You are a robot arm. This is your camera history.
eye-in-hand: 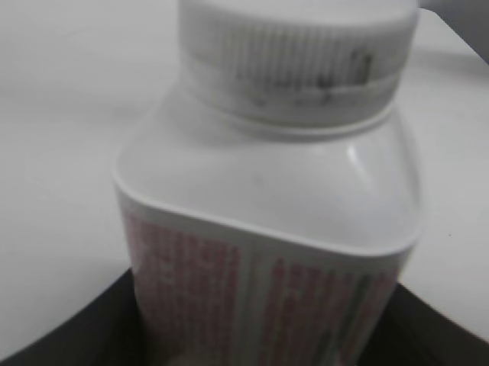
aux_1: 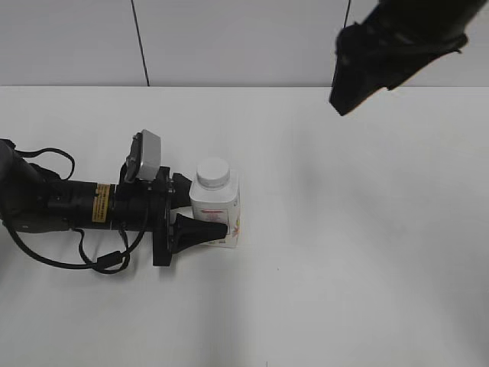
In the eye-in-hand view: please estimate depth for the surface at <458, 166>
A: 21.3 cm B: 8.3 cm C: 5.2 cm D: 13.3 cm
A
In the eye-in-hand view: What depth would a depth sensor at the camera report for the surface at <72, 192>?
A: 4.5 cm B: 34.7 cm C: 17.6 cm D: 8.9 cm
C
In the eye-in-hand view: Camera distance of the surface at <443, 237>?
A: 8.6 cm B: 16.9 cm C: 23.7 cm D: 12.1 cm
B
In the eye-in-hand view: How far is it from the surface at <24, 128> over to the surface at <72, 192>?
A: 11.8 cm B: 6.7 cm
B
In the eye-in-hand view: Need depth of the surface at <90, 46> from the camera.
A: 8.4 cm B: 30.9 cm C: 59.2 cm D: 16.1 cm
B
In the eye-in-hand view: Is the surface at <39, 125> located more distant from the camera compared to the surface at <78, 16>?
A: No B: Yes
A
